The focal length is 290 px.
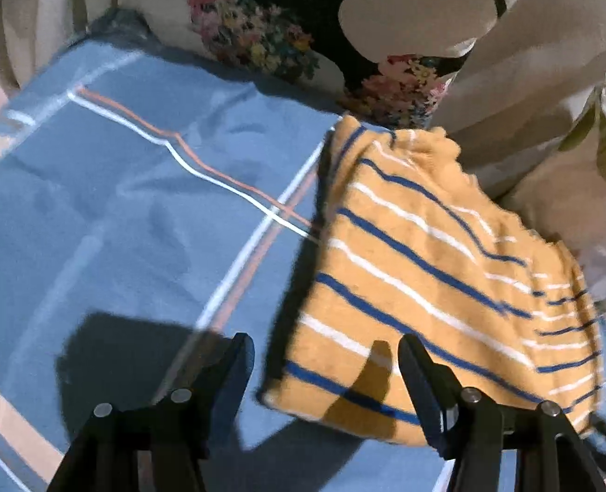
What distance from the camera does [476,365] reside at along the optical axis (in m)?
0.131

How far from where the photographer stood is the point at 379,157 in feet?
0.564

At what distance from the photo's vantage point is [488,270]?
0.170 m

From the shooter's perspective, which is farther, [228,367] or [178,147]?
[178,147]

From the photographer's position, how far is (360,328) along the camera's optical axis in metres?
0.124

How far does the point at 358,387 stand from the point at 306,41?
24.0 centimetres

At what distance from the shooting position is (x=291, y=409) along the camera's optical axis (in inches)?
4.24

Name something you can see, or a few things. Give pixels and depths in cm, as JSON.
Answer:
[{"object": "blue sheet", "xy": [109, 209], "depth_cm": 13.7}, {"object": "garment", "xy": [426, 265], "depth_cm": 14.9}]

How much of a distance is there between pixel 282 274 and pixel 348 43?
182 mm

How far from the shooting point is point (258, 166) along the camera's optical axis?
18.8 cm

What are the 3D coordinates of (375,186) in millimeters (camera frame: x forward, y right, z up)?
(159, 41, 35)

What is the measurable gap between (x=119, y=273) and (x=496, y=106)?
0.370 meters

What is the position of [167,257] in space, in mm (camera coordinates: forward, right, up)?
(139, -72, -5)

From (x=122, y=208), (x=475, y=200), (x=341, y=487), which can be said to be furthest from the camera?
(x=475, y=200)

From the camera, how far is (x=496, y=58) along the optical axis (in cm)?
19.5

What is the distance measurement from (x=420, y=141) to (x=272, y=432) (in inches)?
8.36

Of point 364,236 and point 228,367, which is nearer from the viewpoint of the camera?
point 228,367

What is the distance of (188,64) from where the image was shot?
0.701ft
